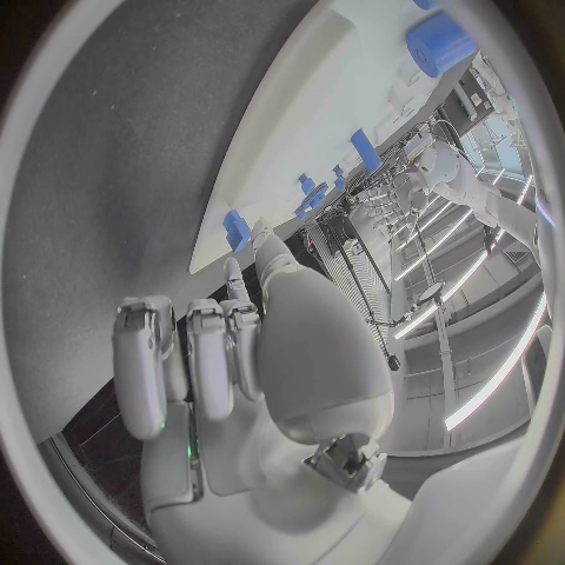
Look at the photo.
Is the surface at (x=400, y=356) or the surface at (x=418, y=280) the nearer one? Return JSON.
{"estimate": "surface at (x=400, y=356)"}
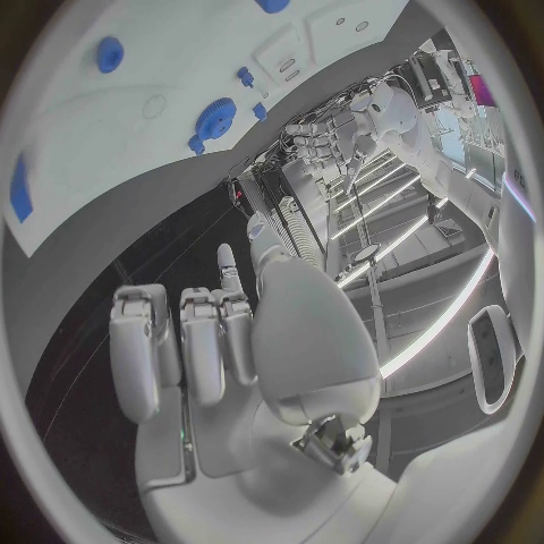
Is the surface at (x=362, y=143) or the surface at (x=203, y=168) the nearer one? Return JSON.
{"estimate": "surface at (x=362, y=143)"}
